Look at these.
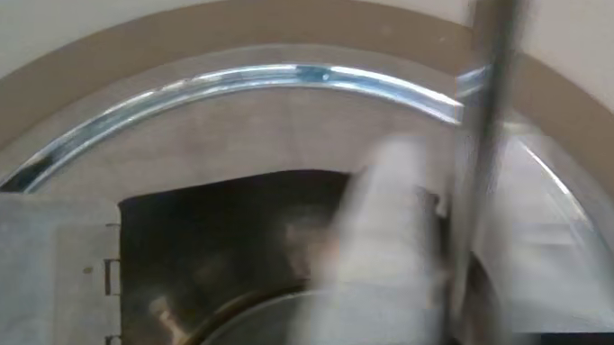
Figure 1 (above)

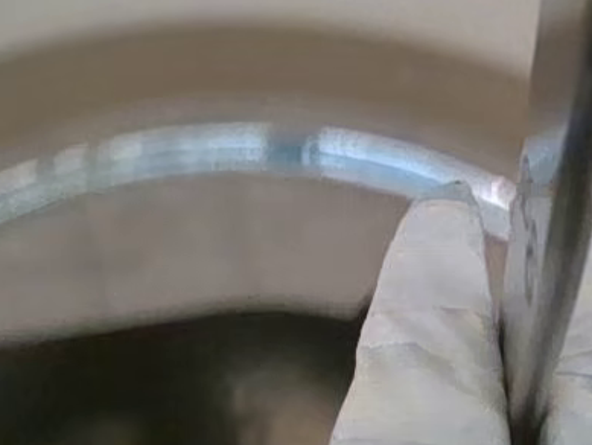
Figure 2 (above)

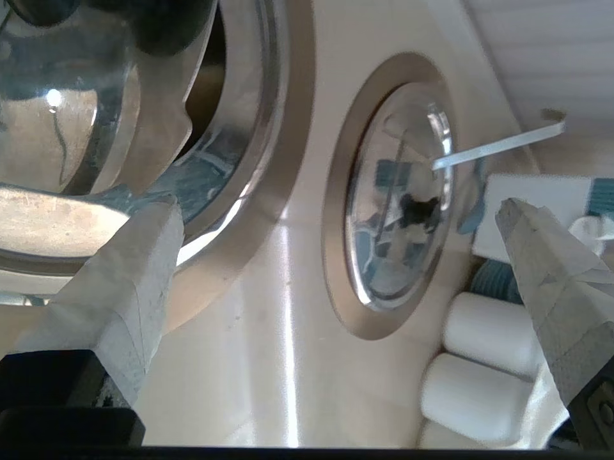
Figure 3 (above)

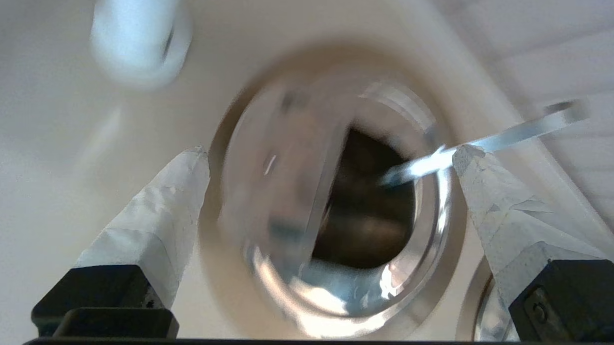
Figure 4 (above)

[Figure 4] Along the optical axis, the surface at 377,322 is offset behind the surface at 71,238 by 11.7 cm.
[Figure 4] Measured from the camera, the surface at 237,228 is 25.2 cm away.
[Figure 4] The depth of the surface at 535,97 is 37.3 cm.
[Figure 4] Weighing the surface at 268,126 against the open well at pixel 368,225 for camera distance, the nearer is the surface at 268,126.
